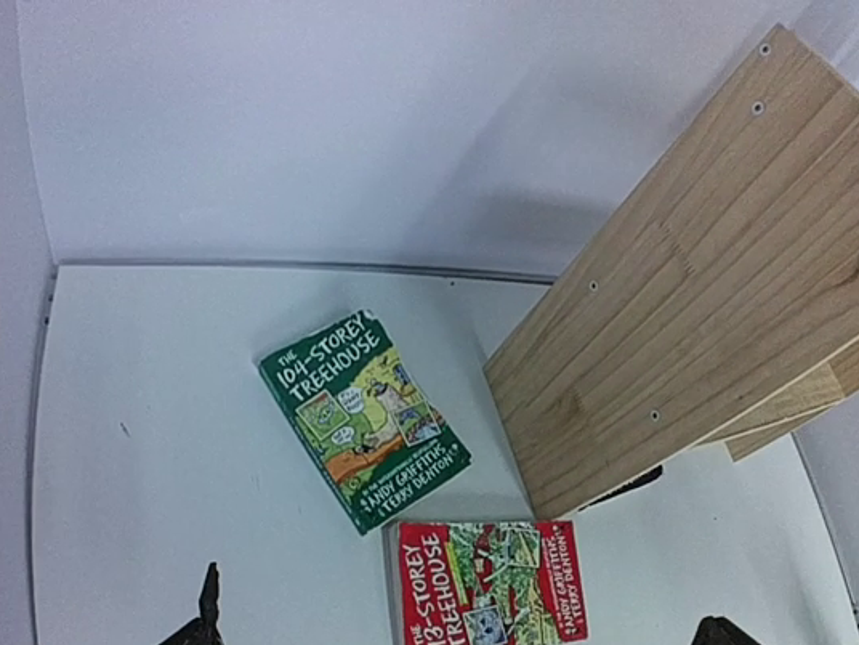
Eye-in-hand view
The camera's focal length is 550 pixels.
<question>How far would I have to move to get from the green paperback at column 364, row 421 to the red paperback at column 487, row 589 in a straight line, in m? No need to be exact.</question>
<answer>0.20m</answer>
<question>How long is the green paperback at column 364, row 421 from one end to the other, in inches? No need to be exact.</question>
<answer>8in</answer>
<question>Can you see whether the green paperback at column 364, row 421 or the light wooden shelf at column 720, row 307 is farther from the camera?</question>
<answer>The green paperback</answer>
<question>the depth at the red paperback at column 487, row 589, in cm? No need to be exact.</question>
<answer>50cm</answer>
